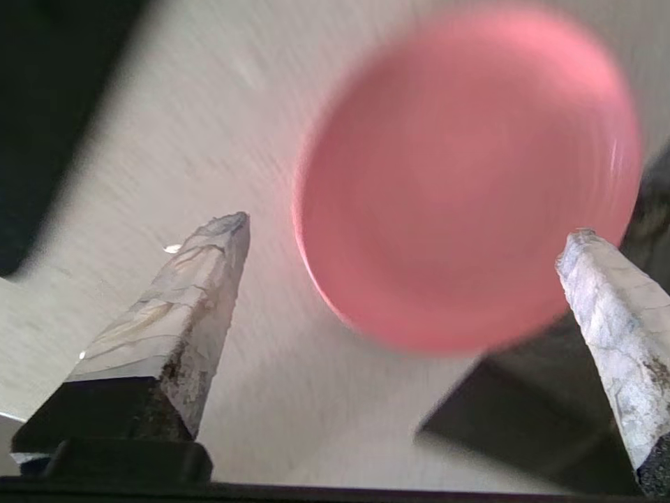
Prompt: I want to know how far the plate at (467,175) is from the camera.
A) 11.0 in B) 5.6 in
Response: A

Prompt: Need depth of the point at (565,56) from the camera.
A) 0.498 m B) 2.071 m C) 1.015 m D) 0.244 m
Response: D

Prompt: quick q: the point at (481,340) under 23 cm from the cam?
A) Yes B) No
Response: B

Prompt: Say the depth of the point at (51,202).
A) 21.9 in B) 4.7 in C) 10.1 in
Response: C

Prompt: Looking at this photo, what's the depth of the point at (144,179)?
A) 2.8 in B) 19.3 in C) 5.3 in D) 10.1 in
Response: D

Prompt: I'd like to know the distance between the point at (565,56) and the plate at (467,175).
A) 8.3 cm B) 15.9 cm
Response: A

